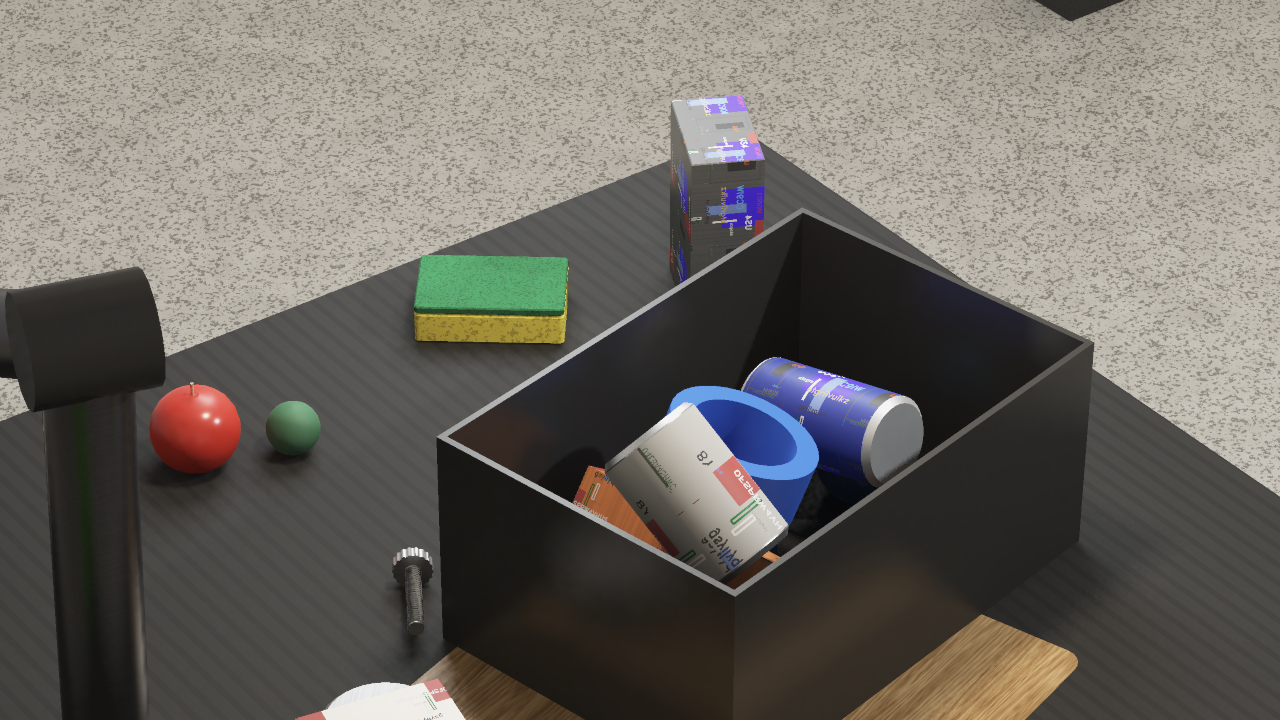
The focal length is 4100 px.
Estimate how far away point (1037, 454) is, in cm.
281.3
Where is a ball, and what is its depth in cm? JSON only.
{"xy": [293, 428], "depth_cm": 296.9}
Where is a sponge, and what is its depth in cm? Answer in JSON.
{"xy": [491, 299], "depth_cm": 310.6}
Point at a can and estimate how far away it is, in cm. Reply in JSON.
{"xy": [696, 496], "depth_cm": 266.1}
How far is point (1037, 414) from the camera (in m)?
2.791
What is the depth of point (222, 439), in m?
2.947
